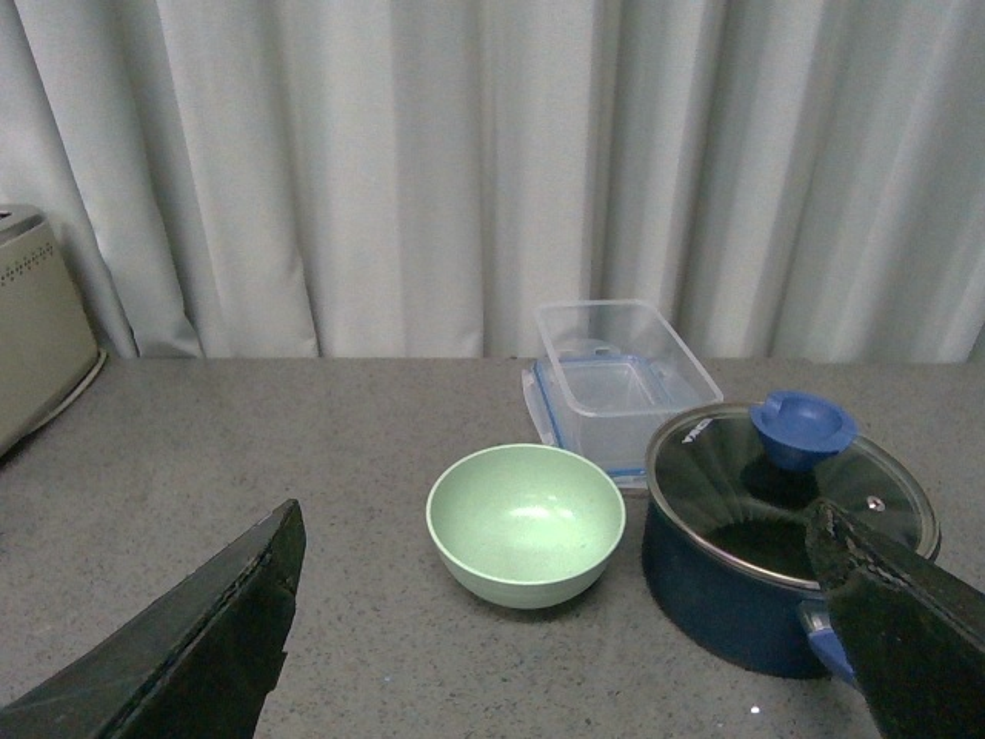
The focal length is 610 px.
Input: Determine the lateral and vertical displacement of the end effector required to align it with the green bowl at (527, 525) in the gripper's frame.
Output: right 17 millimeters / down 261 millimeters
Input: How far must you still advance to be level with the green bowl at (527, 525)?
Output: 270 millimeters
